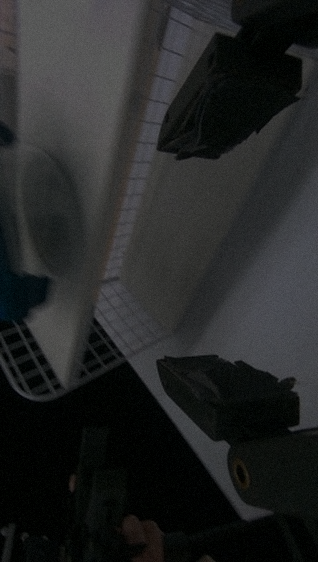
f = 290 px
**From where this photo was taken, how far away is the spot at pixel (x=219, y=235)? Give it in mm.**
368 millimeters

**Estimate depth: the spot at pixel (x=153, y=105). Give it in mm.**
379 millimeters

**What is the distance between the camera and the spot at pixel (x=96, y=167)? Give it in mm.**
220 millimeters

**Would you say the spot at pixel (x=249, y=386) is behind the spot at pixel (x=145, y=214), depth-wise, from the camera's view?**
No

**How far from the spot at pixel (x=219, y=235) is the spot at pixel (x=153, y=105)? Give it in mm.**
194 millimeters

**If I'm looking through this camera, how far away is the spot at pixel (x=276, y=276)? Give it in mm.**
328 millimeters

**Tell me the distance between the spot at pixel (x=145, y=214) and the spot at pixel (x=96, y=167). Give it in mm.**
232 millimeters

